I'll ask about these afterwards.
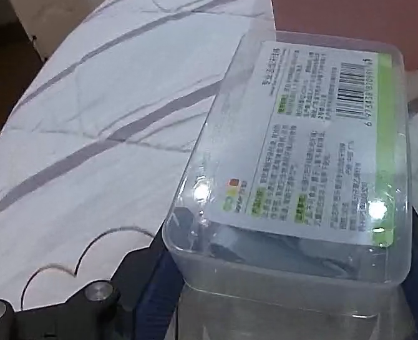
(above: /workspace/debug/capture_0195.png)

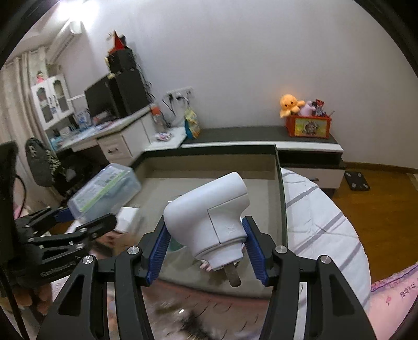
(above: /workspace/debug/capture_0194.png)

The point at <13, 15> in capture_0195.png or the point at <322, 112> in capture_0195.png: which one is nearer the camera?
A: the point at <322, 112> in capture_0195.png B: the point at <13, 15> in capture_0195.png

A

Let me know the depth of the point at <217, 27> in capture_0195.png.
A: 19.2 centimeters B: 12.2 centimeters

A

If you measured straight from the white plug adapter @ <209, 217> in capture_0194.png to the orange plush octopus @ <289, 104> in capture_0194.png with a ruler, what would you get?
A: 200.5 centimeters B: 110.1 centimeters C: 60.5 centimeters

B

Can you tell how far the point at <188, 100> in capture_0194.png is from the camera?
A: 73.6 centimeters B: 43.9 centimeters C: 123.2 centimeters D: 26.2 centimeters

C

